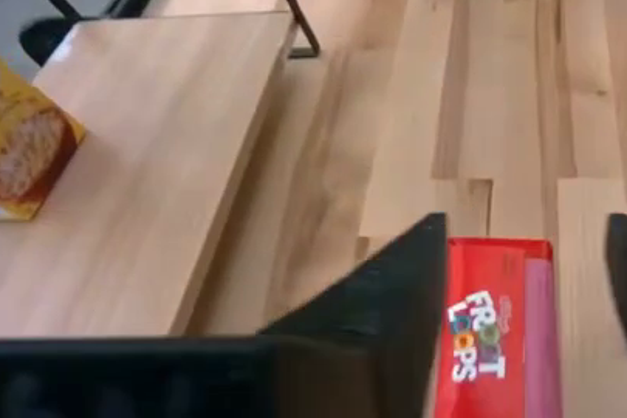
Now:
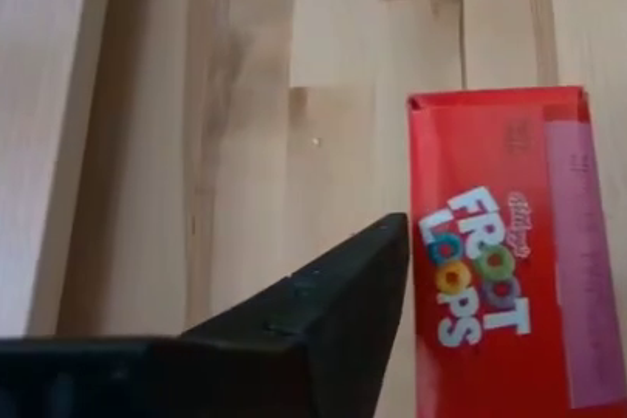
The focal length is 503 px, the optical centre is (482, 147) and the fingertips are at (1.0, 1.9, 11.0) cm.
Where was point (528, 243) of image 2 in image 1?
[509, 325]
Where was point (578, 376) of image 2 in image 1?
[530, 407]
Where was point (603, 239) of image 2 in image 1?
[554, 328]
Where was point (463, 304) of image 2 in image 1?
[468, 356]
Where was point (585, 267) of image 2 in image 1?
[543, 346]
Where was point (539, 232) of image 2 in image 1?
[515, 319]
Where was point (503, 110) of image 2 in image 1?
[503, 250]
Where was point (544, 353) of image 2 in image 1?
[511, 390]
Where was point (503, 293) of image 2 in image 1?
[491, 352]
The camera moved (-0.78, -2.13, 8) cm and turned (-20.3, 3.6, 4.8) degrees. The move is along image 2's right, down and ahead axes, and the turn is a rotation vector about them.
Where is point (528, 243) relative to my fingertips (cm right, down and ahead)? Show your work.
Match in image 1: (509, 325)
Lens distortion: small
Without the rotation = (509, 325) rotated by (20.3, -3.6, -4.8) degrees = (483, 138)
Shift in y = 138 - 243 = -105 px
Pixels from centre = 138 - 147 = -9 px
Depth = (focal length × move down - pixels from centre × move ahead) / shift = (503 × (-2.13) - (-9) × 8) / (-105) = (-1071.39 - (-72)) / (-105) = -999.39 / (-105) = 9.5 cm
Right of the camera = (x - centre x) × depth / focal length = (528 - 482) × 9.5 / 503 = 0.9 cm
Down from the camera = (y - centre y) × depth / focal length = (243 - 147) × 9.5 / 503 = 1.8 cm
Offset = (right, down, depth) - fingertips = (0.9, 1.8, 9.5) - (1.0, 1.9, 11.0) = (-0.1, -0.1, -1.5) cm
Would closing now pinch that exact spot? yes
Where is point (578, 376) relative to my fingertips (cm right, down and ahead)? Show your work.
Match in image 1: (530, 407)
Lens distortion: small
Without the rotation = (530, 407) rotated by (20.3, -3.6, -4.8) degrees = (507, 206)
Shift in y = 206 - 376 = -170 px
Pixels from centre = 206 - 147 = 59 px
Depth = (focal length × move down - pixels from centre × move ahead) / shift = (503 × (-2.13) - 59 × 8) / (-170) = (-1071.39 - 472) / (-170) = -1543.39 / (-170) = 9.1 cm
Right of the camera = (x - centre x) × depth / focal length = (578 - 482) × 9.1 / 503 = 1.7 cm
Down from the camera = (y - centre y) × depth / focal length = (376 - 147) × 9.1 / 503 = 4.1 cm
Offset = (right, down, depth) - fingertips = (1.7, 4.1, 9.1) - (1.0, 1.9, 11.0) = (0.7, 2.2, -1.9) cm
Would closing now pinch that exact spot? maybe
